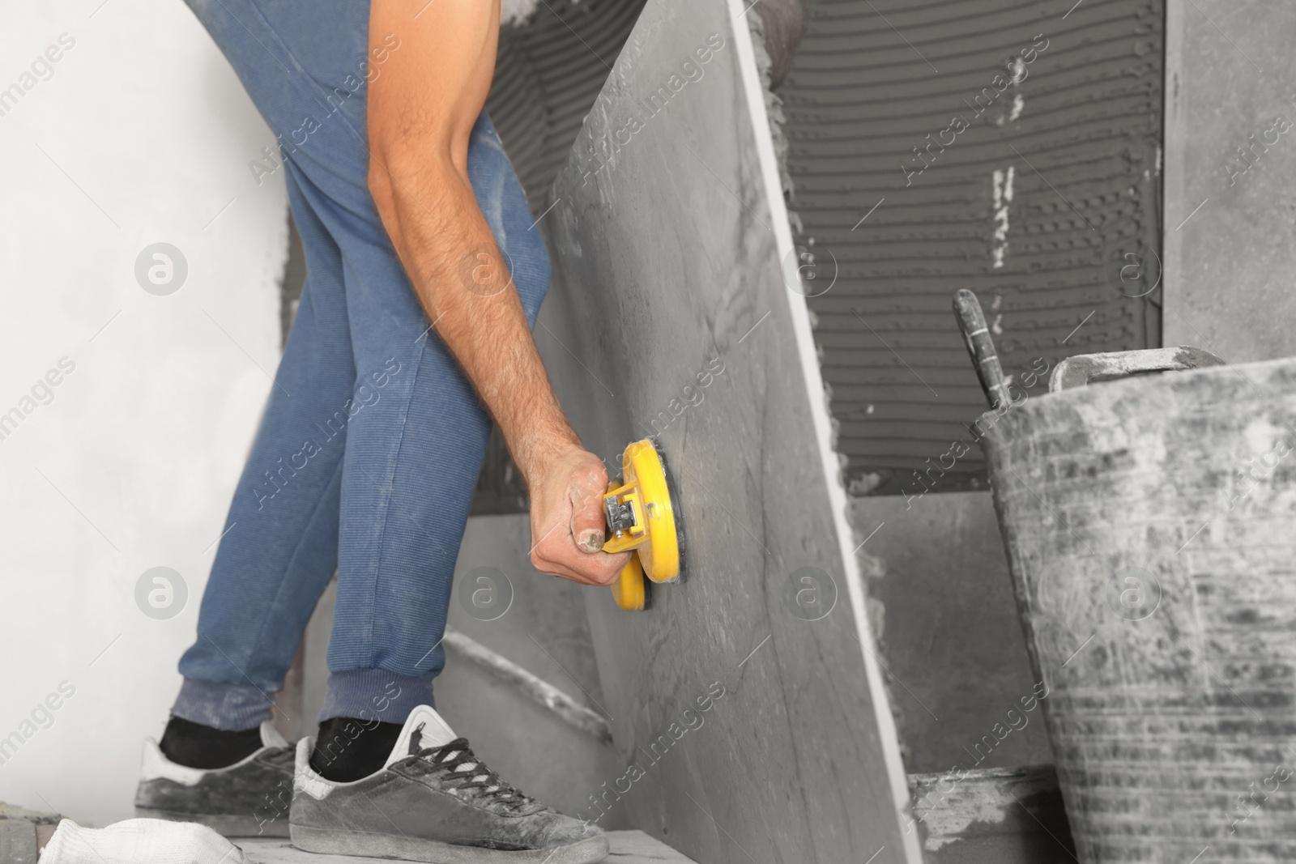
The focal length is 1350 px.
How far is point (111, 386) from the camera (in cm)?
179.6
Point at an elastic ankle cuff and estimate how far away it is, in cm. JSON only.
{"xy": [375, 695], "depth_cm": 123.9}
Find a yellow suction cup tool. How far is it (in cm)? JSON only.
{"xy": [641, 524], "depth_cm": 115.3}
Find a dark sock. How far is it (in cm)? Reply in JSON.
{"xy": [206, 744], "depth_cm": 143.5}
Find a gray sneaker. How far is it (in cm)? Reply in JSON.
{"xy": [222, 789], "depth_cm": 141.7}
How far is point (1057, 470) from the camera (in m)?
0.922
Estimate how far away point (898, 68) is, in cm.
176.6
